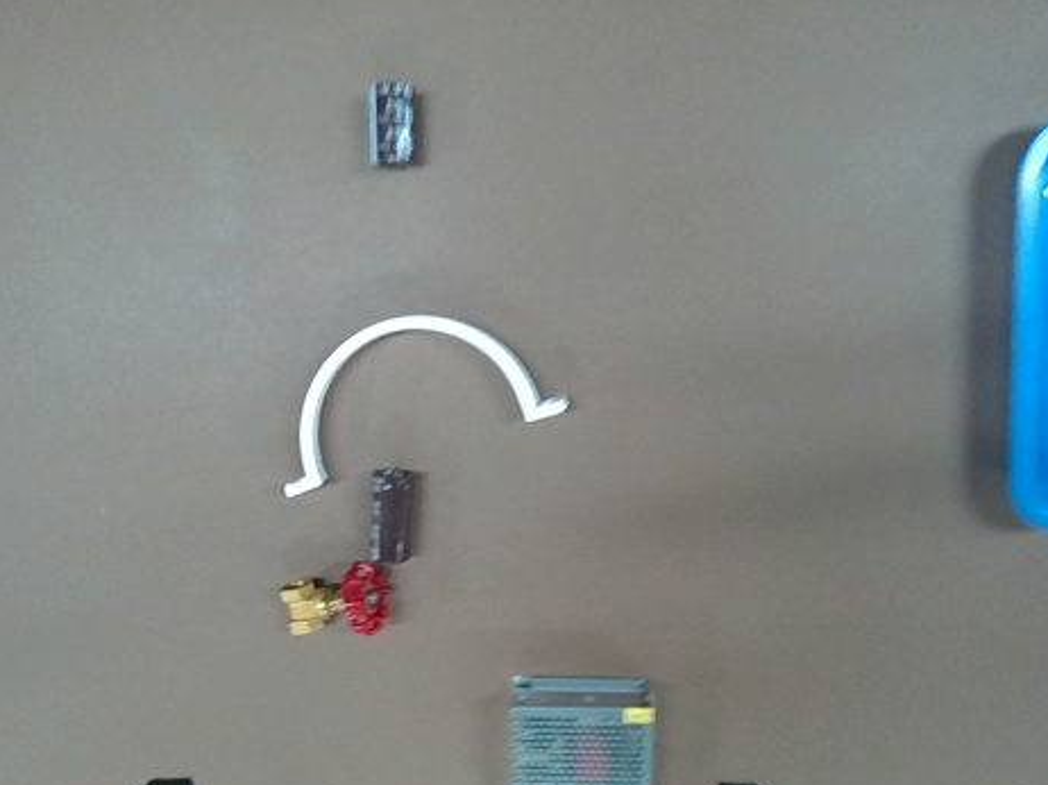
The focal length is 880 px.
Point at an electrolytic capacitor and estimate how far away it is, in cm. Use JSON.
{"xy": [393, 513], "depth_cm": 59.9}
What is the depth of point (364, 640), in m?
0.646
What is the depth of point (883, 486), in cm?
61.0
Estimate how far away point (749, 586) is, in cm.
62.9
